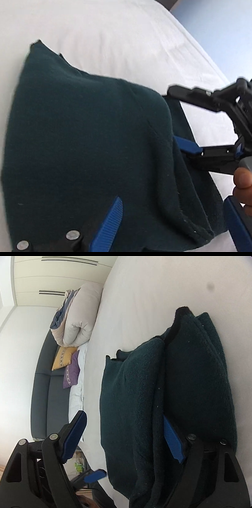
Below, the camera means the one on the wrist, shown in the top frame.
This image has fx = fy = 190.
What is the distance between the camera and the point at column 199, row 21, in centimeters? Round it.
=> ~194cm
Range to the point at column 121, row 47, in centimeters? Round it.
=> ~50cm
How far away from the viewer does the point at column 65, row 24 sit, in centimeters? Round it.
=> ~46cm
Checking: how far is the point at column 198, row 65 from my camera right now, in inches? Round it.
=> ~27in
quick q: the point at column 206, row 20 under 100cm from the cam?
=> no
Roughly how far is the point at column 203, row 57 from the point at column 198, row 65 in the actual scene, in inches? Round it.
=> ~6in
